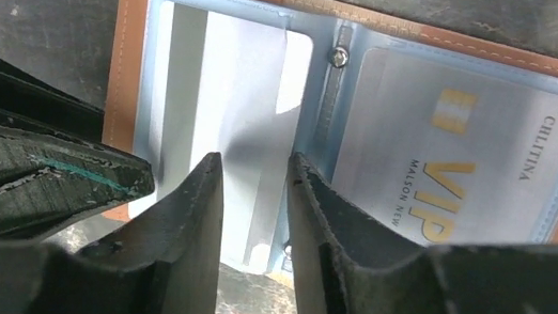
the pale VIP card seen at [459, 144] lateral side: right
